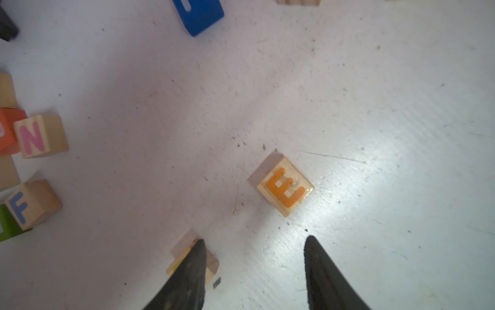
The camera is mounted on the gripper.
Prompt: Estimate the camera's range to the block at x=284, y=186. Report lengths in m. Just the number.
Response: 0.122

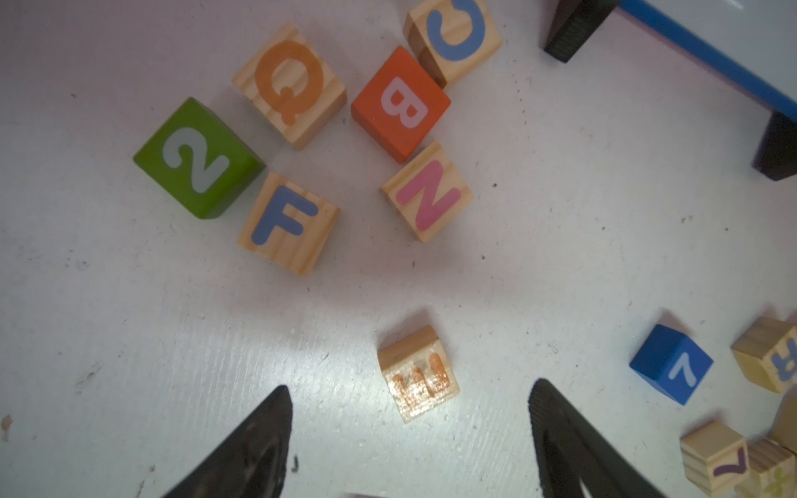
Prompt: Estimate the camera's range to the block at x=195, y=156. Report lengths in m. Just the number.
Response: 0.101

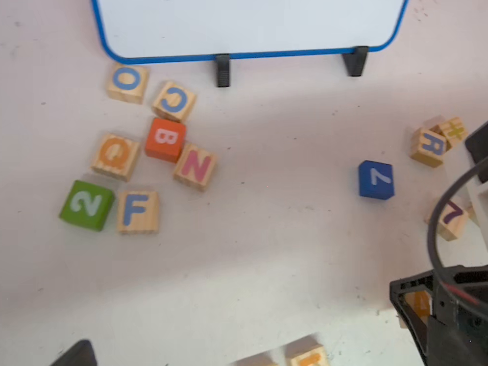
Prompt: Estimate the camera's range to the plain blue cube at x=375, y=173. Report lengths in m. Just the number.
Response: 0.314

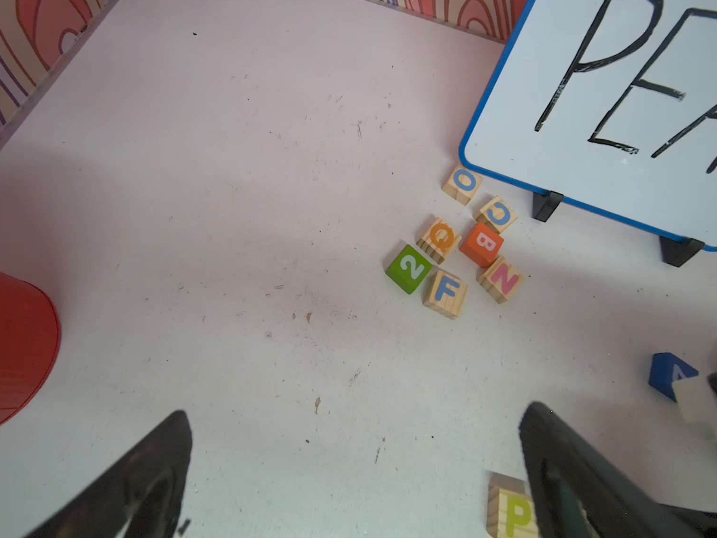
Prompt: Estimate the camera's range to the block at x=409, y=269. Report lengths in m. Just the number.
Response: 0.282

